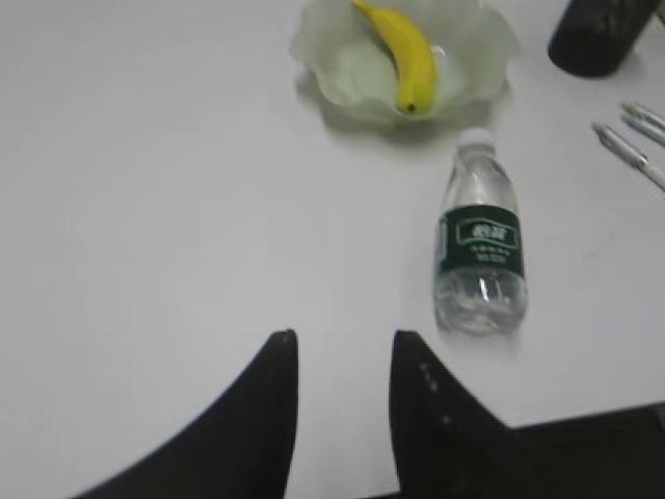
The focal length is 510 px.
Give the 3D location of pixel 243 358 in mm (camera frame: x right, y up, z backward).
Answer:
(-61, -87, -350)

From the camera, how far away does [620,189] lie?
1.476 ft

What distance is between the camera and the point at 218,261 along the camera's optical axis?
1.287 ft

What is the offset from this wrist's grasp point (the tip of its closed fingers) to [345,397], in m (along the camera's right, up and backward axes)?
(0.006, -0.075, -0.217)

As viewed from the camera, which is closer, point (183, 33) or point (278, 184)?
point (278, 184)

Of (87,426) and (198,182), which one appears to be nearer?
(87,426)

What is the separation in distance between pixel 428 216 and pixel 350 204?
0.215 feet

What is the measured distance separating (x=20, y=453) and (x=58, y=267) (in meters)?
0.131

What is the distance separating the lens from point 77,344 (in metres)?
0.352

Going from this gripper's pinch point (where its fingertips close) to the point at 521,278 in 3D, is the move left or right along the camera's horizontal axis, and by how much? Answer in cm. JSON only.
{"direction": "right", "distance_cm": 12.0}

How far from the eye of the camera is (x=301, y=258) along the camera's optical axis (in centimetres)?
39.7

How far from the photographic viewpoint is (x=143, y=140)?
46.2 centimetres

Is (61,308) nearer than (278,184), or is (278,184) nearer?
(61,308)

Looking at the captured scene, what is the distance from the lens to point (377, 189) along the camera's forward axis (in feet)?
1.439

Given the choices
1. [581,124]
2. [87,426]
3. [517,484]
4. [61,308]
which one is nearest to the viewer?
[517,484]

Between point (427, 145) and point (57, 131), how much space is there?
0.336m

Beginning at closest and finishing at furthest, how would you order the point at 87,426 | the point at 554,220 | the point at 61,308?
the point at 87,426
the point at 61,308
the point at 554,220

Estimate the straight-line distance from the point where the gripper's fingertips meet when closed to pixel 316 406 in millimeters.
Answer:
228

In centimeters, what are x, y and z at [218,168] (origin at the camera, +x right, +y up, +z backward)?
(-9.9, 5.4, -44.6)

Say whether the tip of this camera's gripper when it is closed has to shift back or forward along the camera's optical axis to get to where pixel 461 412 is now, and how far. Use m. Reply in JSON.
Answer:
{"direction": "back", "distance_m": 0.037}

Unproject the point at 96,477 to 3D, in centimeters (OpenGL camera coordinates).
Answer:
(-14.0, -14.7, -30.6)

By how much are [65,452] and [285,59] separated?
40.0cm

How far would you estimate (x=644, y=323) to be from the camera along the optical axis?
37.7 cm

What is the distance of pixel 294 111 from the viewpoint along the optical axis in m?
0.491

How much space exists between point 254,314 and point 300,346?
0.138ft

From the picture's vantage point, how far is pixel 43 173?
437 mm

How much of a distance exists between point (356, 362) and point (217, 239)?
0.146 metres
